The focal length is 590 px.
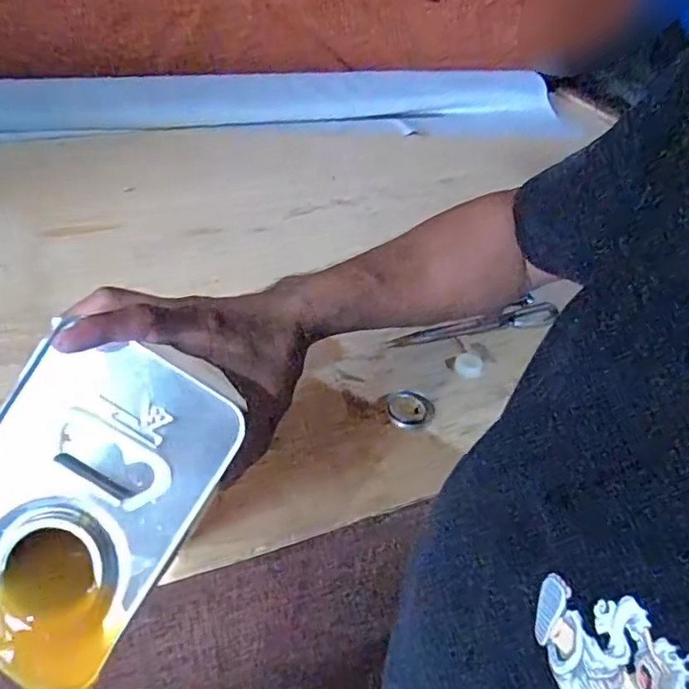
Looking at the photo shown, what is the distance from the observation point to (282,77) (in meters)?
1.397

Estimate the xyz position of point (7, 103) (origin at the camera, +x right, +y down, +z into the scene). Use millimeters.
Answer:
(-681, -487, 1190)

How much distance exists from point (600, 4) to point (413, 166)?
3.011ft

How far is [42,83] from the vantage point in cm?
122.8

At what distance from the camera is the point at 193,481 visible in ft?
0.961

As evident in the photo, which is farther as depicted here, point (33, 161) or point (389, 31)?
point (389, 31)

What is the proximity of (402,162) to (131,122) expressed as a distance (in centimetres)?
56.7

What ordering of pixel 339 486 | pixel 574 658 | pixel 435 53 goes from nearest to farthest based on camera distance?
pixel 574 658 → pixel 339 486 → pixel 435 53

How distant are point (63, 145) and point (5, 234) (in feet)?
1.118

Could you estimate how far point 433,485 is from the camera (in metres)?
0.574

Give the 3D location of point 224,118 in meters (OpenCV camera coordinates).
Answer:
(-0.264, -0.496, 1.291)

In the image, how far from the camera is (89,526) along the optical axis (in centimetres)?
28.7

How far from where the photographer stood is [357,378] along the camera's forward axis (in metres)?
0.692

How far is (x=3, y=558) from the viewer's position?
281 mm

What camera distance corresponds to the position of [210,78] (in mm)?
1333

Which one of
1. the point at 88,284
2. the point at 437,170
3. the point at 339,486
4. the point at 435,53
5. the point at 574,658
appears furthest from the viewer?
the point at 435,53

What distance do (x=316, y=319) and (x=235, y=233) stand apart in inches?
24.16

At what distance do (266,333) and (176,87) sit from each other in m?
1.141

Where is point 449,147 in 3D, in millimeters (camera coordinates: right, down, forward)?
(236, -444, 1332)

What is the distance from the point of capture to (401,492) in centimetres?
57.2

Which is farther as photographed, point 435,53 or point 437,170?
point 435,53

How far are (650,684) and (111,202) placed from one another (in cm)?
101.8

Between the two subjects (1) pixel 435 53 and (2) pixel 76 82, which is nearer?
(2) pixel 76 82
